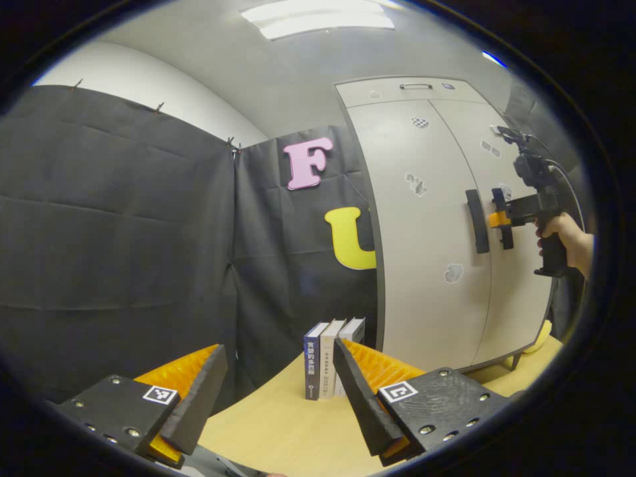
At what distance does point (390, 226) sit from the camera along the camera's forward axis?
441 mm

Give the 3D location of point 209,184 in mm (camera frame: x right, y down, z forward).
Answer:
(-553, -326, 958)

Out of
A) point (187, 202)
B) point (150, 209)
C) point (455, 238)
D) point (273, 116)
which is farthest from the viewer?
point (273, 116)

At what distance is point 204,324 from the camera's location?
0.750 meters

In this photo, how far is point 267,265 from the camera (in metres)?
1.003

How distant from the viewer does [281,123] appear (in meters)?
2.336

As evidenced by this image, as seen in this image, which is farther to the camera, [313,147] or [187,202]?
[313,147]

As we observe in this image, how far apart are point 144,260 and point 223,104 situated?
204.1cm

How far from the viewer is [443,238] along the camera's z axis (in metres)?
0.403

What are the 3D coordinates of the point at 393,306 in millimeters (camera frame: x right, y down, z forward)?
(172, 164, 423)

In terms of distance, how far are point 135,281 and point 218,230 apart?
1.661 feet

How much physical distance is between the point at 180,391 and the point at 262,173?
121.4 cm

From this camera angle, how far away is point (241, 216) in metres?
1.061

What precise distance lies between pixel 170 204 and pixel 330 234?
0.738 meters

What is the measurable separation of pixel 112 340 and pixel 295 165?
125.7 centimetres

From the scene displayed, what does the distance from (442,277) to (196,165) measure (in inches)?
44.78

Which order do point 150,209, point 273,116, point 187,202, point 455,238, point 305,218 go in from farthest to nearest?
1. point 273,116
2. point 305,218
3. point 187,202
4. point 150,209
5. point 455,238

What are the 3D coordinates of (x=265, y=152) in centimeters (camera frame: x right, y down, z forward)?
(-30.0, -59.9, 116.7)

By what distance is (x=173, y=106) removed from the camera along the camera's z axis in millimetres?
996

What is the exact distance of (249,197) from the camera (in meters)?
1.088

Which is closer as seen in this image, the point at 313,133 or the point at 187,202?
the point at 187,202

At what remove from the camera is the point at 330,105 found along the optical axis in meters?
2.018

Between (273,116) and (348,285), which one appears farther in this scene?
(273,116)
